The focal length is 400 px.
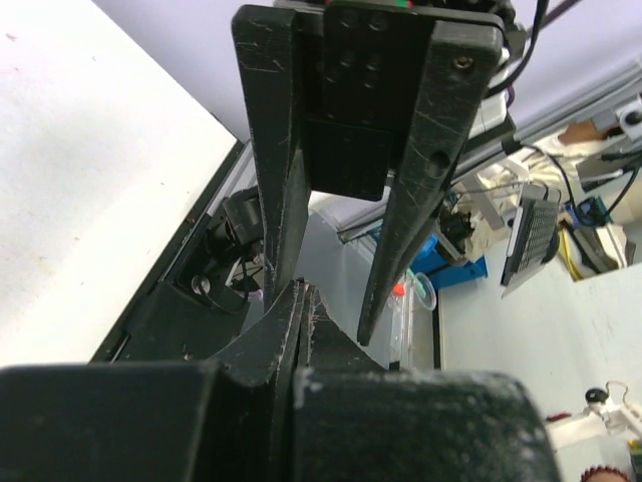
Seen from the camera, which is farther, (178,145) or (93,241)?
(178,145)

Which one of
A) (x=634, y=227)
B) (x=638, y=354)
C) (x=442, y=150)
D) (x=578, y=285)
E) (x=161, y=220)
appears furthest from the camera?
(x=634, y=227)

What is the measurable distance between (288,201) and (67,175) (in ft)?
1.526

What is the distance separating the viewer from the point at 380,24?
0.430 ft

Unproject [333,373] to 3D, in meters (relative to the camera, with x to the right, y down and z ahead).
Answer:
(0.001, 0.011, 0.034)

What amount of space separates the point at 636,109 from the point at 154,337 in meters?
0.762

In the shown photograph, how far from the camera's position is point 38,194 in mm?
464

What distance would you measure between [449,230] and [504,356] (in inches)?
55.25

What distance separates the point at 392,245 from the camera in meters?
0.152

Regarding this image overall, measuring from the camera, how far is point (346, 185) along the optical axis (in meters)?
0.199

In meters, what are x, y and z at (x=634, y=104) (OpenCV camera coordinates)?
(0.474, -0.211, 0.586)

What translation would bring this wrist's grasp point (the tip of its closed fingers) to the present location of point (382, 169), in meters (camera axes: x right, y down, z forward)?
(0.035, -0.053, 0.035)

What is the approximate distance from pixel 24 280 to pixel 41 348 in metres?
0.076

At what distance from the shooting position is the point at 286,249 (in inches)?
6.66

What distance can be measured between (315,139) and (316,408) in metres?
0.159

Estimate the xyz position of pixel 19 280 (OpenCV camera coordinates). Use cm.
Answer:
(-32.0, 3.7, 41.6)

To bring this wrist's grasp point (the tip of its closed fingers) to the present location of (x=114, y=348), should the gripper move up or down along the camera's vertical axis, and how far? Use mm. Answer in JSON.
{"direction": "down", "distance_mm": 104}

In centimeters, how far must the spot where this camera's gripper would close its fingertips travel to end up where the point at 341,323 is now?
67.1

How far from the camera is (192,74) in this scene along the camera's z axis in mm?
755

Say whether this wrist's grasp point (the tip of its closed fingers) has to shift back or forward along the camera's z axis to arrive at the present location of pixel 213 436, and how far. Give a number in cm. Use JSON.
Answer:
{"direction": "back", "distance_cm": 11.0}

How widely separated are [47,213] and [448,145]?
1.609 ft

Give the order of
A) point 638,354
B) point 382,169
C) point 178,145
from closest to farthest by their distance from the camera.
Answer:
point 382,169 < point 178,145 < point 638,354

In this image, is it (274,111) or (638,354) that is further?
(638,354)

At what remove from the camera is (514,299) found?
265.4 centimetres

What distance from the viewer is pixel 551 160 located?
2.127 feet

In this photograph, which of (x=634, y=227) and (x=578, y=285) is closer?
(x=578, y=285)

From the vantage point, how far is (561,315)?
7.808 ft
